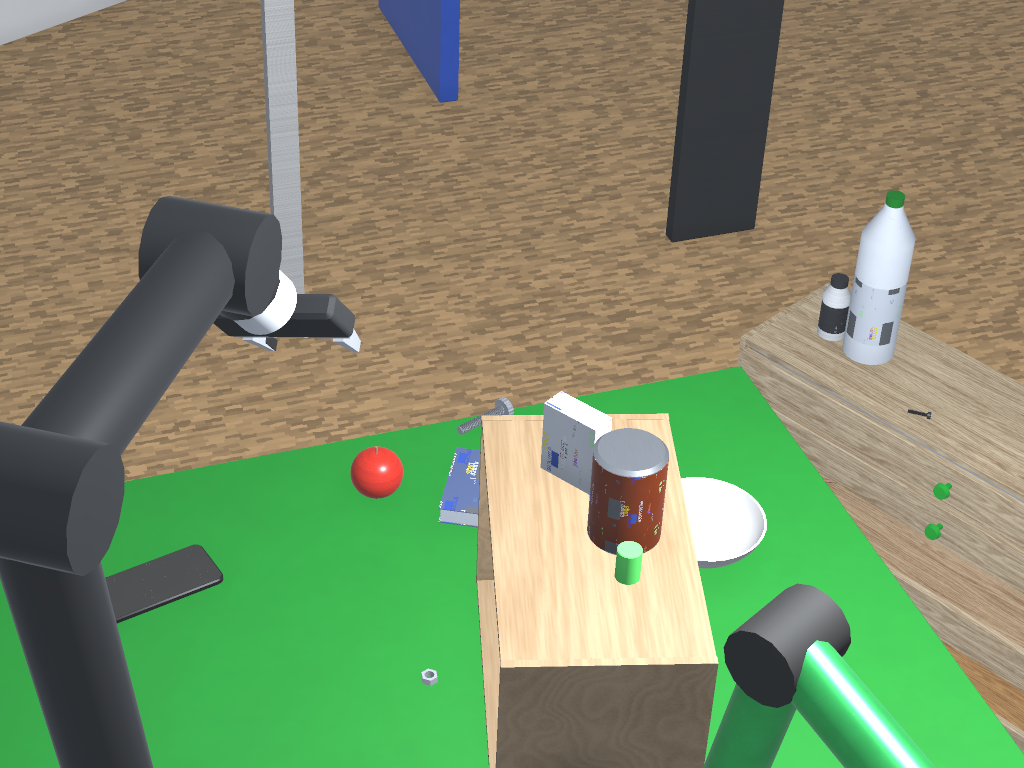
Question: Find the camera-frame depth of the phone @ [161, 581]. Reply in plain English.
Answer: From the look of it, the phone @ [161, 581] is 7.2 feet from the camera.

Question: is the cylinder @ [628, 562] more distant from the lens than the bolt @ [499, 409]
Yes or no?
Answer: no

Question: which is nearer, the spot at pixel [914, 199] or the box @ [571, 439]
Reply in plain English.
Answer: The spot at pixel [914, 199] and the box @ [571, 439] differ in depth, and the closer of them is the box @ [571, 439].

